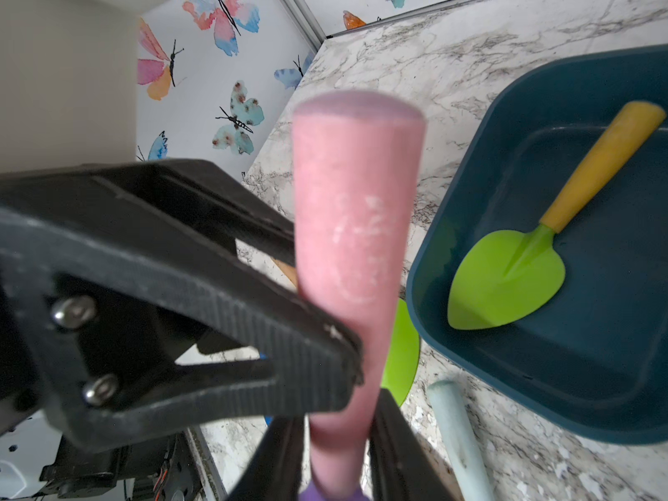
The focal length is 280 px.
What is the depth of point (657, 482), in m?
0.167
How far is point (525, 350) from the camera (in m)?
0.222
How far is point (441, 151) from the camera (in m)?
0.343
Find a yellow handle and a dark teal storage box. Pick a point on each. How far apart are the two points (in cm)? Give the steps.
Yellow handle: at (640, 117), depth ≈ 20.4 cm
Dark teal storage box: at (615, 360), depth ≈ 19.2 cm
Offset in the image plane ≈ 16.4 cm
Depth offset = 20.4 - 19.2 = 1.2 cm
Straight-line distance = √(offset in the image plane² + depth offset²) = √(16.4² + 1.2²) = 16.4 cm
